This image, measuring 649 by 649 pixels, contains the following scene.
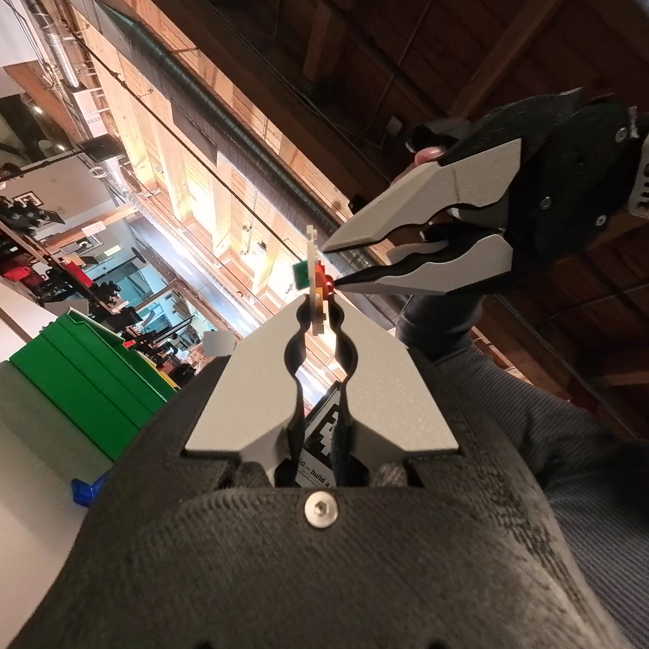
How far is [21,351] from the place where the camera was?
39.8cm

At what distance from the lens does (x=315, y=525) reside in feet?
0.160

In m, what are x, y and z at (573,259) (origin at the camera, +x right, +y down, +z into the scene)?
(2.026, -0.530, 2.219)

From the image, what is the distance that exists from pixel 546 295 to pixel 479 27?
214.6 centimetres

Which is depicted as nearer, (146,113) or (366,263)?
(366,263)

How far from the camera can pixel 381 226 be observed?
130 mm

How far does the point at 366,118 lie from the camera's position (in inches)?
100.40

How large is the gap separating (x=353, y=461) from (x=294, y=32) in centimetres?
351.5

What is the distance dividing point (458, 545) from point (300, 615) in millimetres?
27

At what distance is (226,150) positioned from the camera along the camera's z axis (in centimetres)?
282.5

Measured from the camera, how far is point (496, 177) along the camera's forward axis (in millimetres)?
130

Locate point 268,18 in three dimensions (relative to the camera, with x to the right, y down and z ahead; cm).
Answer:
(-52.4, -285.4, 253.6)

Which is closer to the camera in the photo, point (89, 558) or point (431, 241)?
point (89, 558)

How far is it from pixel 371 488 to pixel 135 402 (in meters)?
0.470

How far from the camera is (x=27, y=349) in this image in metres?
0.400

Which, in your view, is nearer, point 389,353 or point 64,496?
point 389,353

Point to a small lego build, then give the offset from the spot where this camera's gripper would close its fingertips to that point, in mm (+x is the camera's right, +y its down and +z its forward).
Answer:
(312,267), offset (-6, -12, -25)

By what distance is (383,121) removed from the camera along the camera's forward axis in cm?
248.0
